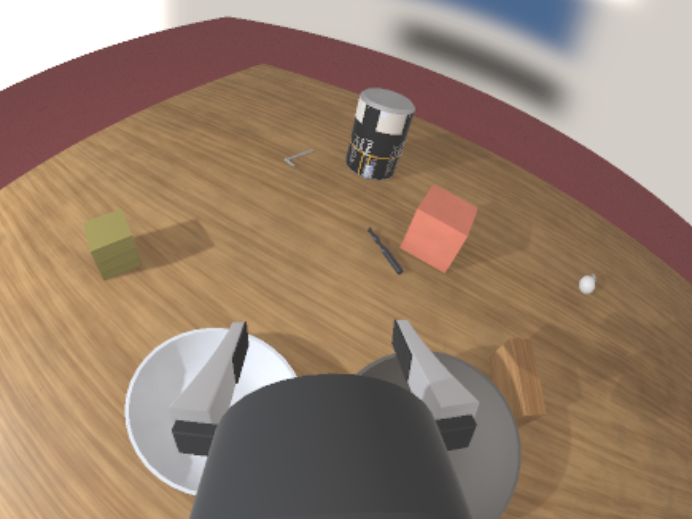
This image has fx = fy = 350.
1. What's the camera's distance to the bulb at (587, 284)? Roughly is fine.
approx. 16 in
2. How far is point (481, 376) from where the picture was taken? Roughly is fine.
approx. 10 in
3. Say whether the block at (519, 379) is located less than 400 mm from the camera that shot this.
yes
